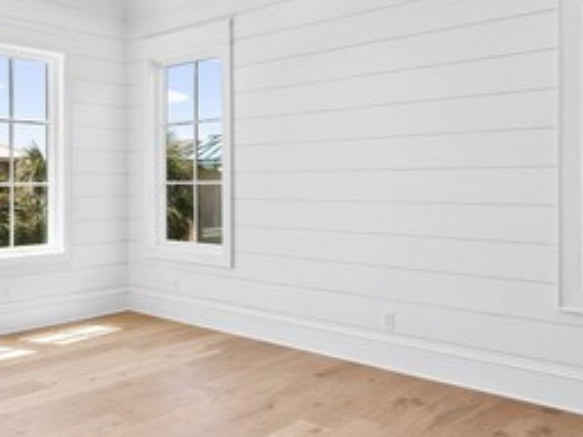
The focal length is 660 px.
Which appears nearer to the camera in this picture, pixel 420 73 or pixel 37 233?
pixel 420 73

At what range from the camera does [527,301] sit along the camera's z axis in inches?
159

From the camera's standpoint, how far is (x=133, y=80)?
18.7 ft

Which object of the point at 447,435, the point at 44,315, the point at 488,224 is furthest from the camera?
the point at 44,315

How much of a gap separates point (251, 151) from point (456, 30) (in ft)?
5.32

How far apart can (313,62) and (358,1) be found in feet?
1.62

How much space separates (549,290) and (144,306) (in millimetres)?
3126

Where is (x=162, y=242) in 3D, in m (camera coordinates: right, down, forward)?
(-1.11, 0.21, 5.66)

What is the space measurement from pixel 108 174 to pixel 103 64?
96cm

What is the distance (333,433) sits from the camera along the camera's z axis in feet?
11.0

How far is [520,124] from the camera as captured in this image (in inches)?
158

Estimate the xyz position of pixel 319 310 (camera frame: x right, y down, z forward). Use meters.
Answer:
(0.15, 0.62, 4.78)

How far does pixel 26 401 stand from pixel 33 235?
2.04 metres

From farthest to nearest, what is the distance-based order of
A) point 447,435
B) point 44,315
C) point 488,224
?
point 44,315, point 488,224, point 447,435

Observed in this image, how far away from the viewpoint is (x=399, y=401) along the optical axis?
153 inches

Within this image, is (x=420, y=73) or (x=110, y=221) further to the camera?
(x=110, y=221)

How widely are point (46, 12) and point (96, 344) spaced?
2660 mm

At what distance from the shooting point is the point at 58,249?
5.22 metres

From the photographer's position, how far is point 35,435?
9.75 ft

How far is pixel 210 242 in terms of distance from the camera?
5.45 metres

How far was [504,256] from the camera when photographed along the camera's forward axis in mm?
4103

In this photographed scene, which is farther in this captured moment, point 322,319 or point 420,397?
point 322,319

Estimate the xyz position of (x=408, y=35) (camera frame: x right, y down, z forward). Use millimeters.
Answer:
(674, -1131, 4337)
